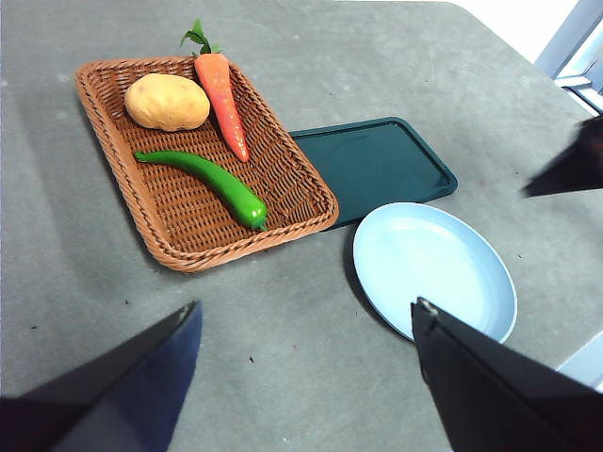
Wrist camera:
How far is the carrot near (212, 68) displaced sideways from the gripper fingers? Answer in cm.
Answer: 11.2 centimetres to the left
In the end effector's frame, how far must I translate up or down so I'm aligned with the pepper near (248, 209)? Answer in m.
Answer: 0.063 metres down
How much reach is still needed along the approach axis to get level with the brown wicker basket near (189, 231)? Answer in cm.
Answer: Around 28.6 centimetres
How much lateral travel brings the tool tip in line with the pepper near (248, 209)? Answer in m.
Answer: 0.061 metres to the left
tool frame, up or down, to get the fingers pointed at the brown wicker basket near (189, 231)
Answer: Down
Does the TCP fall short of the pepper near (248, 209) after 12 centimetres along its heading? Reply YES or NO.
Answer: YES
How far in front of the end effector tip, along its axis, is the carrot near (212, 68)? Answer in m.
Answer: Around 0.420 metres
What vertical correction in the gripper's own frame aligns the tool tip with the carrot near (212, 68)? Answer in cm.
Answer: 7.0 centimetres up
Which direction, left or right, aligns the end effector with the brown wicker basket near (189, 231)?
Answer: Left
